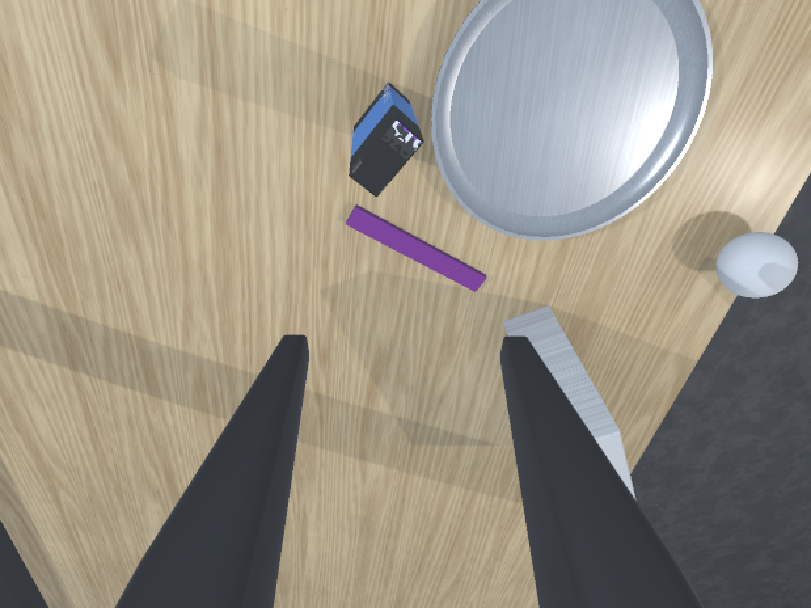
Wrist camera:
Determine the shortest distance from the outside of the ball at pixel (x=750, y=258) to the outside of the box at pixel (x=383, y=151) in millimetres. 226
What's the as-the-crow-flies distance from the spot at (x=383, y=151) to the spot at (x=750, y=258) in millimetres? 250
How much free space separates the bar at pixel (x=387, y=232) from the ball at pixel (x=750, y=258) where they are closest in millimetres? 151
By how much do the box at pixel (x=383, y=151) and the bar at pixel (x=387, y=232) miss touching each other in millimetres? 39
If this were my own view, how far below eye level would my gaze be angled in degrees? 56
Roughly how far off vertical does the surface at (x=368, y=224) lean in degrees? 89
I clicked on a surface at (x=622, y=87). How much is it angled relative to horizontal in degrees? 0
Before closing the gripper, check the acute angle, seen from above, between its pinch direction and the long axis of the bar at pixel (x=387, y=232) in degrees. 31
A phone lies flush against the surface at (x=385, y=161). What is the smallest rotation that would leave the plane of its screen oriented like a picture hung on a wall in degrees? 90
